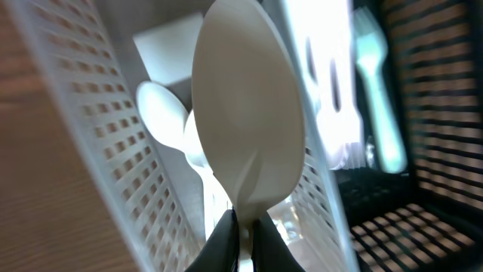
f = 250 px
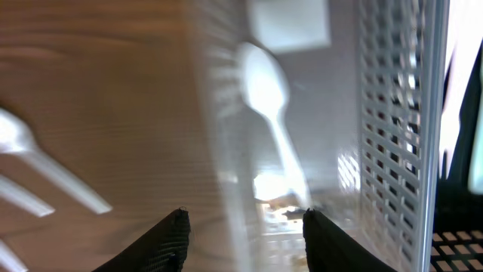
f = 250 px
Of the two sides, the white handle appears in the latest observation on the left.
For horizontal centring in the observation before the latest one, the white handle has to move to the left.
